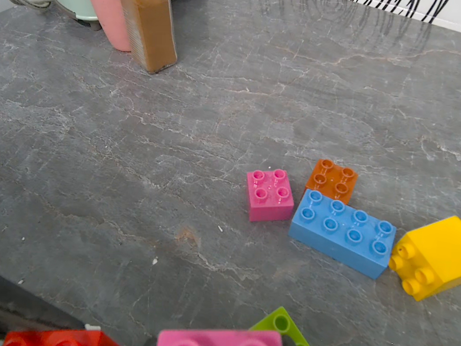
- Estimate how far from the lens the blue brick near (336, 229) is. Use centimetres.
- 19.7 centimetres
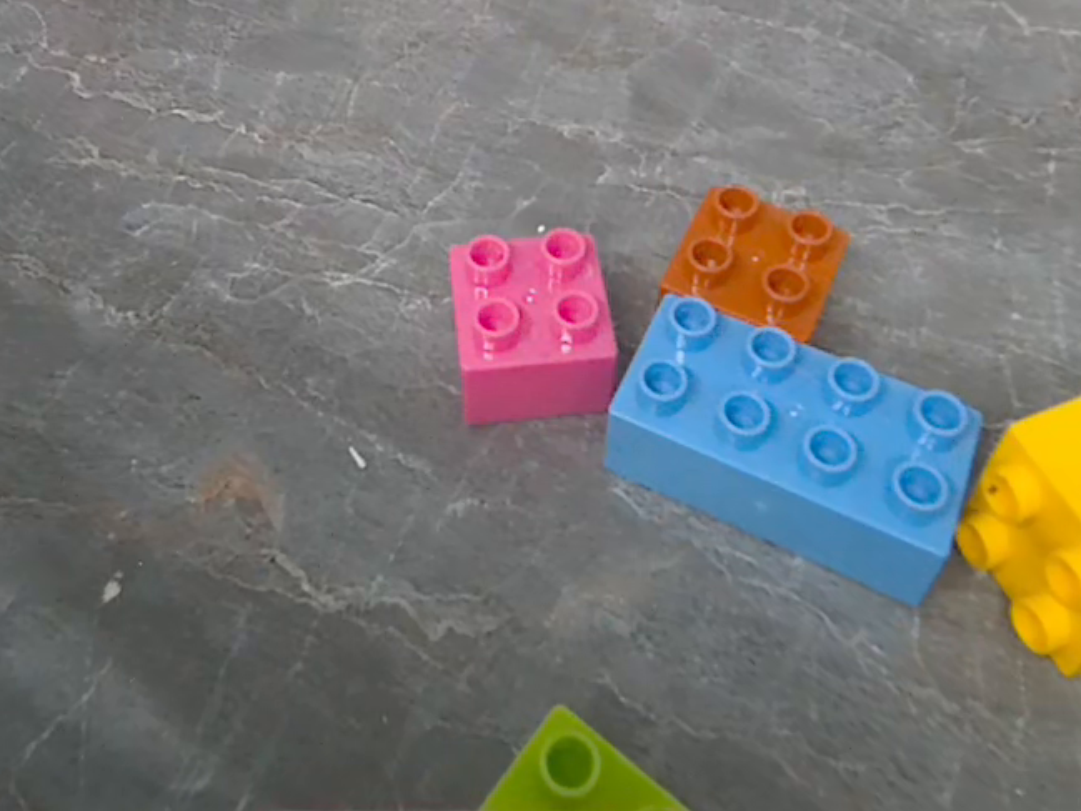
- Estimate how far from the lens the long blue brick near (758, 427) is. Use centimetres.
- 20.5 centimetres
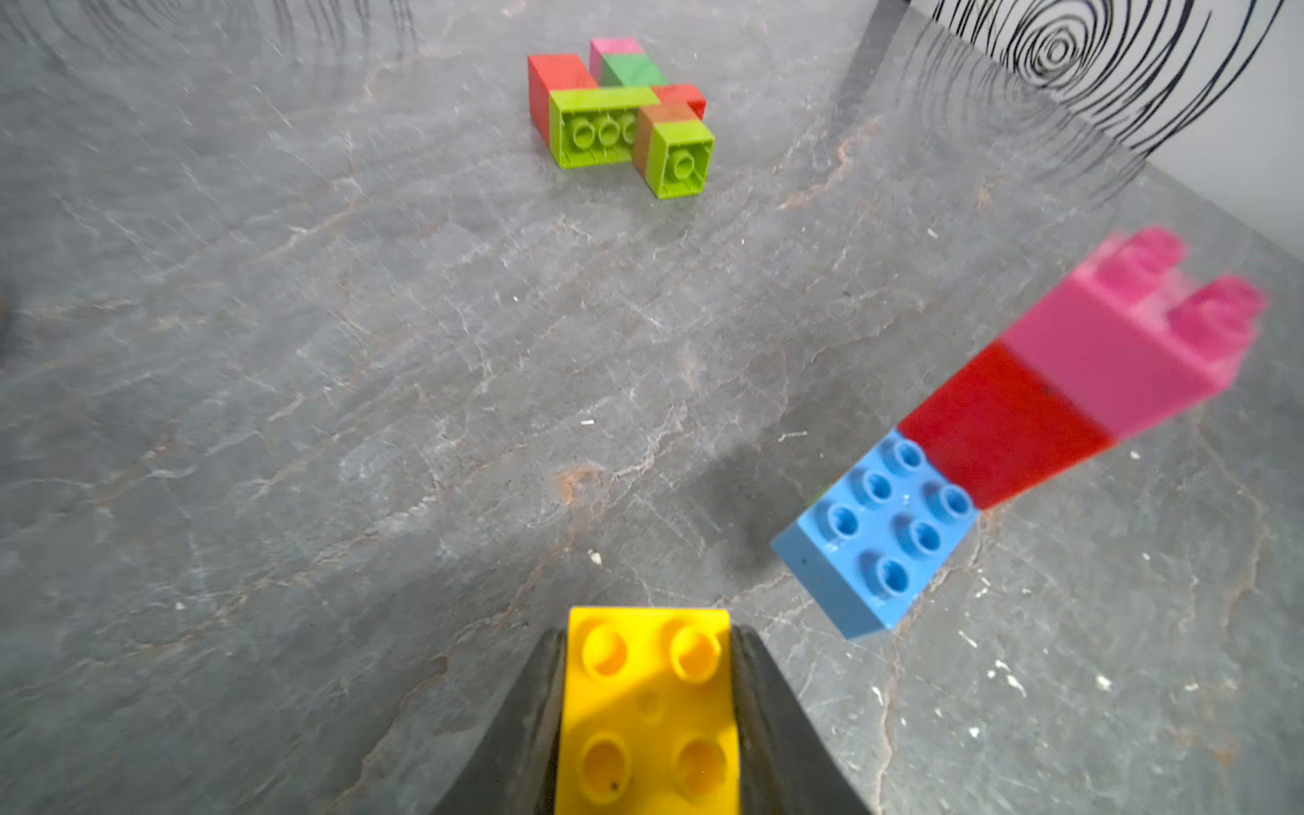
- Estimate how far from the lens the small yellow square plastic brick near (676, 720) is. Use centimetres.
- 7.0 centimetres
